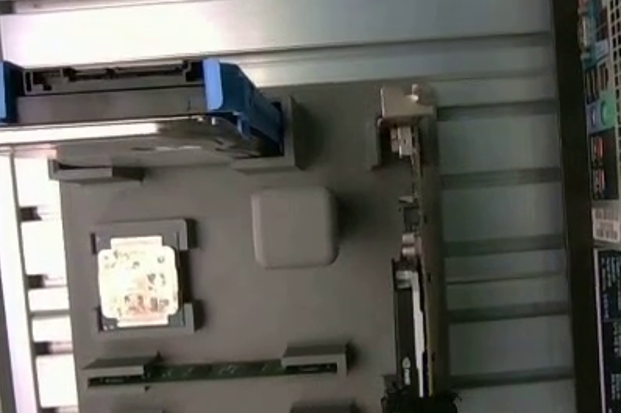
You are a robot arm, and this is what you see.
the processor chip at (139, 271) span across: 1.7 inches
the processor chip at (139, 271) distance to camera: 13.3 inches
